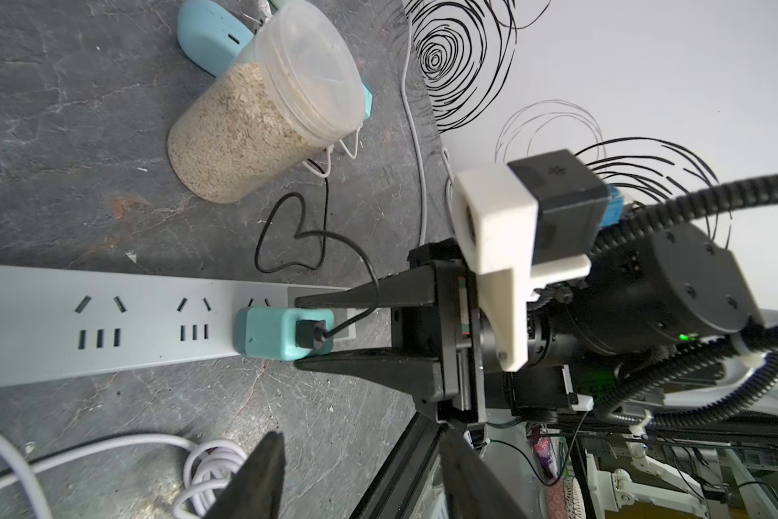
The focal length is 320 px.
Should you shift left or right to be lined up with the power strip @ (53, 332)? left
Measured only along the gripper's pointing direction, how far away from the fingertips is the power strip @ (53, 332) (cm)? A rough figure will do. approx. 4 centimeters
